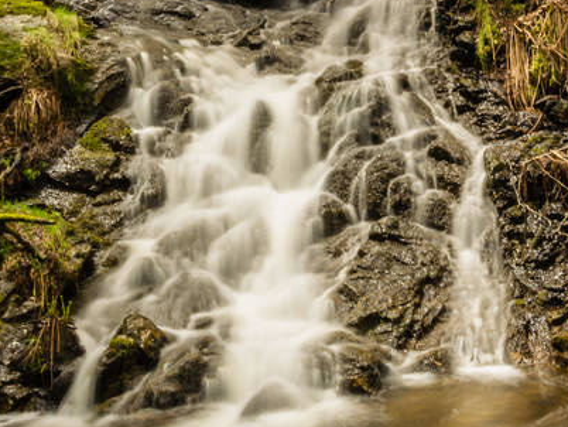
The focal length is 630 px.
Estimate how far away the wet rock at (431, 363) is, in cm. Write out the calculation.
Endpoints: (411, 366), (452, 366)
True size ≈ 29.8 cm
Apparent size = 452 - 411 = 41 px
Depth = focal length * true size / apparent size = 630 * 29.8 / 41 = 457.9 cm
